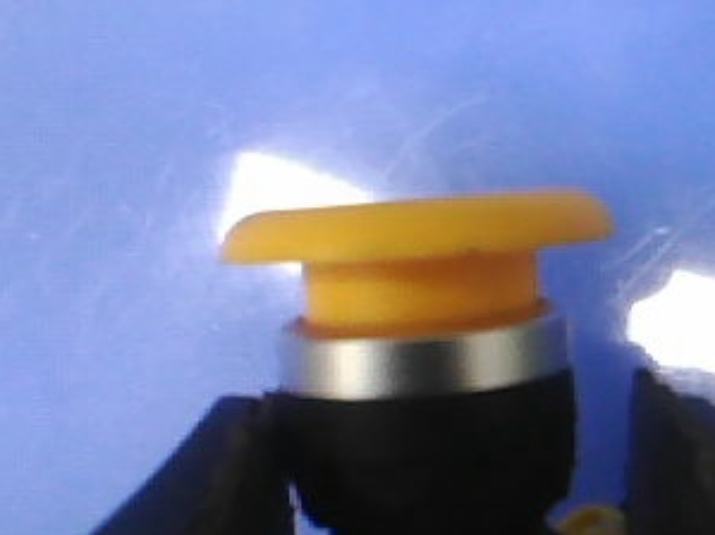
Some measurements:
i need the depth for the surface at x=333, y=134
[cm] Around 16.8 cm
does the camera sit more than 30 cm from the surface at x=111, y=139 Nope
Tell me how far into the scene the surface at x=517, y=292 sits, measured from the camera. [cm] Around 11.7 cm
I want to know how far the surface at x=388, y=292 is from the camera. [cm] Around 11.4 cm
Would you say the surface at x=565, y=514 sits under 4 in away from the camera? Nope
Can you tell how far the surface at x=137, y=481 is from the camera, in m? Around 0.173 m
